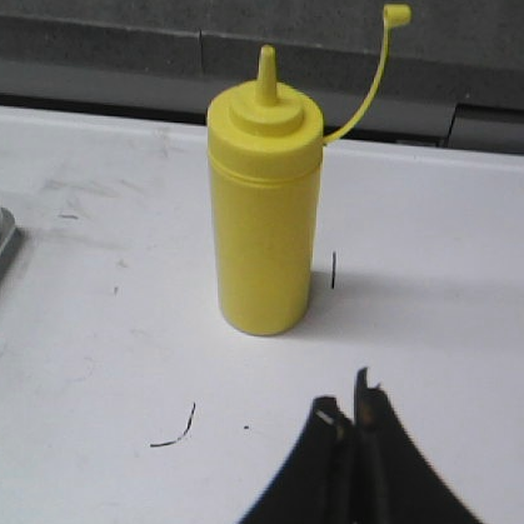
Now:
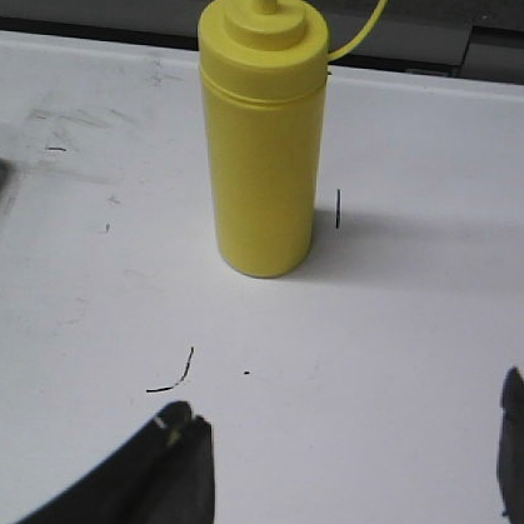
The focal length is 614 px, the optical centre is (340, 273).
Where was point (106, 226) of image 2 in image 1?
[115, 289]
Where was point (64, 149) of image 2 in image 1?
[76, 217]
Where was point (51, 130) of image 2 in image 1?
[65, 199]
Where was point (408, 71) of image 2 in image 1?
[398, 143]
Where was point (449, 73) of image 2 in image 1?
[437, 143]
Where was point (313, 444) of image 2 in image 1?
hidden
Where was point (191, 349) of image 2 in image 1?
[194, 405]
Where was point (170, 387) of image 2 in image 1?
[173, 441]
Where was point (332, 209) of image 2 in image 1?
[327, 270]
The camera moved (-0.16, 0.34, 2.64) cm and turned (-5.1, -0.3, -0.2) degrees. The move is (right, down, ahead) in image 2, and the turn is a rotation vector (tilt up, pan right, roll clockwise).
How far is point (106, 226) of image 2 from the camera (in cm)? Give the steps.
Match in image 1: (115, 289)
Lens distortion: small
Corrected for the turn = (115, 289) rotated by (5.1, 0.3, 0.2) degrees = (118, 234)
Disparity in x = 118 - 106 = 12 px
Pixels from centre = 118 - 340 = -222 px
Depth = (focal length * move right - pixels from centre * move ahead) / disparity = (614 * (-0.16) - (-222) * 2.64) / 12 = (-98.24 - (-586.08)) / 12 = 487.84 / 12 = 40.7 cm
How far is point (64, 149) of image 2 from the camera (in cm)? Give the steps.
Match in image 1: (76, 217)
Lens distortion: small
Corrected for the turn = (76, 217) rotated by (5.1, 0.3, 0.2) degrees = (77, 161)
Disparity in x = 77 - 64 = 13 px
Pixels from centre = 77 - 340 = -263 px
Depth = (focal length * move right - pixels from centre * move ahead) / disparity = (614 * (-0.16) - (-263) * 2.64) / 13 = (-98.24 - (-694.32)) / 13 = 596.08 / 13 = 45.9 cm
